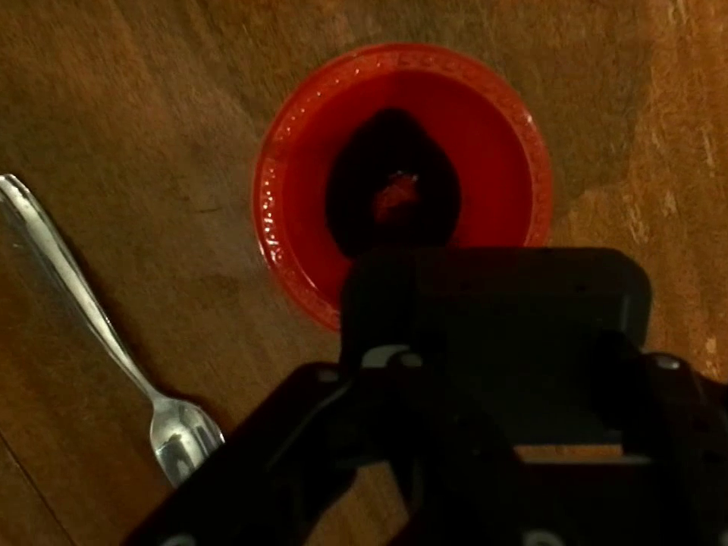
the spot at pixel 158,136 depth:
30.2 cm.
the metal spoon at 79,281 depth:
31.1 cm.
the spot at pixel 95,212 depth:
30.8 cm.
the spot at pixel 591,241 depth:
33.6 cm.
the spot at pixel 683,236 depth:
34.1 cm.
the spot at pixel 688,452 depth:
8.5 cm.
